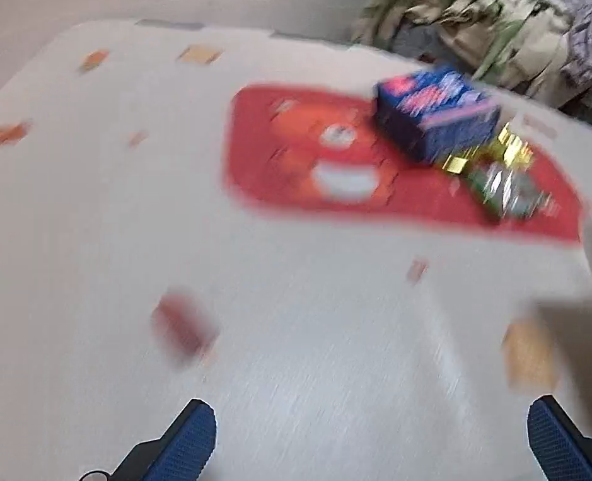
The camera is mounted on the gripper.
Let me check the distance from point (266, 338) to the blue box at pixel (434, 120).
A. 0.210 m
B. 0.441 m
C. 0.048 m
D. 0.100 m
A.
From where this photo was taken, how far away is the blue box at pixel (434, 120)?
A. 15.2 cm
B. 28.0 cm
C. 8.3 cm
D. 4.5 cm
B.
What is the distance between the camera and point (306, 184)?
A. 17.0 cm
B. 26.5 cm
B.
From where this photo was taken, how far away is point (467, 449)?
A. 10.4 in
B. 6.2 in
B.
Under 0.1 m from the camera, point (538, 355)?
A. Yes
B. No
B.
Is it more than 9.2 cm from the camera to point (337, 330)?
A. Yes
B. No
A.
